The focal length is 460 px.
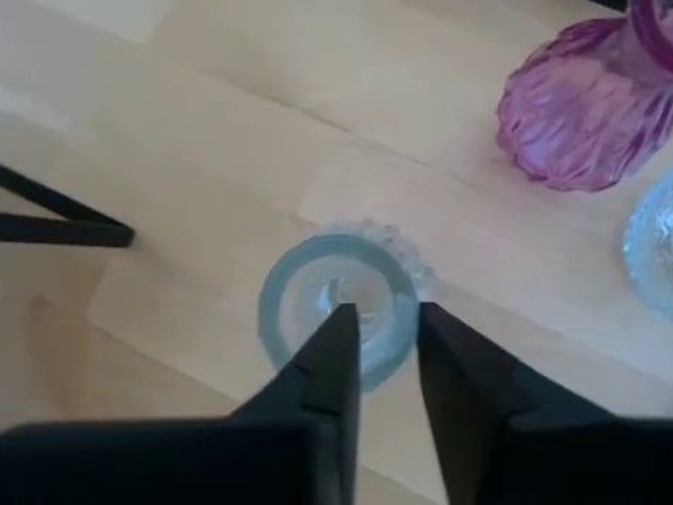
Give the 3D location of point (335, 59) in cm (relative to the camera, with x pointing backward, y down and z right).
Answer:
(-22.4, -9.6, 0.0)

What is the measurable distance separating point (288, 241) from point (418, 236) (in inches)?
2.47

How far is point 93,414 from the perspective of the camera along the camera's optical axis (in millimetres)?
229

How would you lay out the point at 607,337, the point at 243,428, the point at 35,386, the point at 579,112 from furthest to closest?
the point at 35,386, the point at 607,337, the point at 579,112, the point at 243,428

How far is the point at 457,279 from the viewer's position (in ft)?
0.690

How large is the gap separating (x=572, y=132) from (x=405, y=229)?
80mm

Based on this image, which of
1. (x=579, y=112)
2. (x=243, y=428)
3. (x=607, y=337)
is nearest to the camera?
(x=243, y=428)

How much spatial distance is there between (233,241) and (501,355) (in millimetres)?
170

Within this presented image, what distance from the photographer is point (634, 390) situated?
0.652 feet

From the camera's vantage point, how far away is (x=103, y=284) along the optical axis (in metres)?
0.233

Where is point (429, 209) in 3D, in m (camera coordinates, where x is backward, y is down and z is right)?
(-0.214, -0.020, 0.044)

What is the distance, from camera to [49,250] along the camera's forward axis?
23.9 centimetres

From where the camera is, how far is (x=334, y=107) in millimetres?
222

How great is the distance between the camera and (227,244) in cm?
22.6

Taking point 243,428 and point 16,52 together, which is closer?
point 243,428

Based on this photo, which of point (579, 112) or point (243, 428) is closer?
point (243, 428)

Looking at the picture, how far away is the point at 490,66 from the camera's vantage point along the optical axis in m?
0.213

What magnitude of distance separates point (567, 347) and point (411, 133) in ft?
0.398

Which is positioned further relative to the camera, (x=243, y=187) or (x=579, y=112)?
(x=243, y=187)

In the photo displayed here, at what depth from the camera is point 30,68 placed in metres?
0.247

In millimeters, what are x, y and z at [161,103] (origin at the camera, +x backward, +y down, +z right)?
(-235, -78, -91)

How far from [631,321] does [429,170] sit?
113mm

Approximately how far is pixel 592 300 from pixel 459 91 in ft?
0.373
